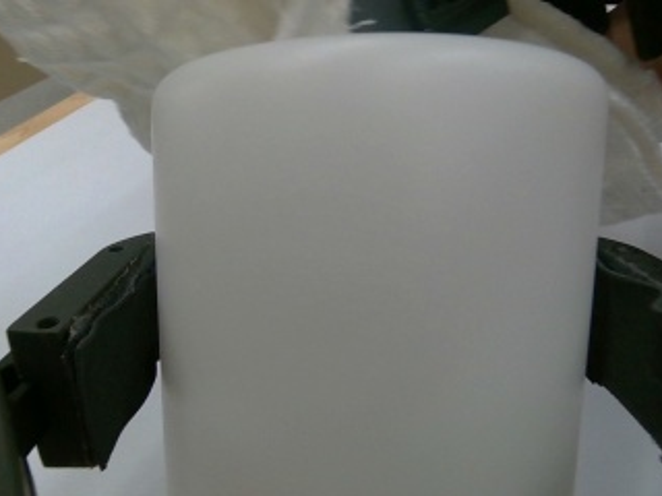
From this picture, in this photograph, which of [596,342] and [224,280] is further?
[596,342]

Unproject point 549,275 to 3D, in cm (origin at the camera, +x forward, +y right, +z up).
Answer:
(6.5, 3.1, -0.4)

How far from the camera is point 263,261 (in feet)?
0.198

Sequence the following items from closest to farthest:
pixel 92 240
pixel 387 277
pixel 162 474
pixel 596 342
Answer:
pixel 387 277
pixel 596 342
pixel 162 474
pixel 92 240

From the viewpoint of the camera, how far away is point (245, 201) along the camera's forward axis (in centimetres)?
6.0

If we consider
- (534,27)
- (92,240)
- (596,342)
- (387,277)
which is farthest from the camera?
(92,240)

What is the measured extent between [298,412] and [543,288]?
0.039 meters

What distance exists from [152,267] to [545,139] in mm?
71

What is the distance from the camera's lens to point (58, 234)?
0.267 m

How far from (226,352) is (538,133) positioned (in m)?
0.053

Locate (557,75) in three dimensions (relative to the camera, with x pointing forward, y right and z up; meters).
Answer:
(0.064, 0.032, 0.024)

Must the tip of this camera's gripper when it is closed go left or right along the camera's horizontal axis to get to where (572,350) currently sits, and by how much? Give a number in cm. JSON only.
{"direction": "right", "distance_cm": 3.2}

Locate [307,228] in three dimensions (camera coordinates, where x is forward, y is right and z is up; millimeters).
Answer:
(58, -3, 3)

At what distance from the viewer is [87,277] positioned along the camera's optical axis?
78 millimetres

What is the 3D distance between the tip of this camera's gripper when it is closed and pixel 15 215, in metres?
0.277

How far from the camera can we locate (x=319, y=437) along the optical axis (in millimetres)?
61

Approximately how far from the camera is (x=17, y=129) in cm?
42.9

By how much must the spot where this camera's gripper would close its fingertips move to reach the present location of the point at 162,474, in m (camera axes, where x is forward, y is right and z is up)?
(0.047, -0.067, -0.075)

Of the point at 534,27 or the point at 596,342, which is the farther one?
the point at 534,27

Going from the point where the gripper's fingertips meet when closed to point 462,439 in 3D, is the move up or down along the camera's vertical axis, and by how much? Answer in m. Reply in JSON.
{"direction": "down", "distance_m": 0.018}

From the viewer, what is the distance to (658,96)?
0.118m

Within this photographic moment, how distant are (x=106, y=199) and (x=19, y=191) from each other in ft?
0.252

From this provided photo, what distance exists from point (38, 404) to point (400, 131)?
0.065 meters

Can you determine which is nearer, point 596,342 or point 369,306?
point 369,306

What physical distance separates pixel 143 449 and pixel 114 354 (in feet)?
0.380

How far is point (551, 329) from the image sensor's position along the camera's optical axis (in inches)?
2.61

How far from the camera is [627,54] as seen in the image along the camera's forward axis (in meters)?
0.119
